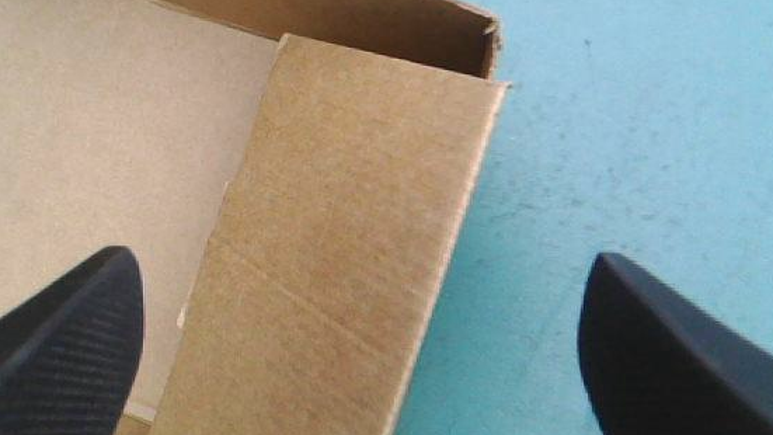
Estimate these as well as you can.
- How far in front of the end effector tip, along its axis, is the box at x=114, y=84 (inches)? Reply in plain English.
- 8.4 in from the fingertips.
- what sideways move puts the gripper in line with the box (inches)? Reply in plain English.
- It comes to 4.6 in to the left.
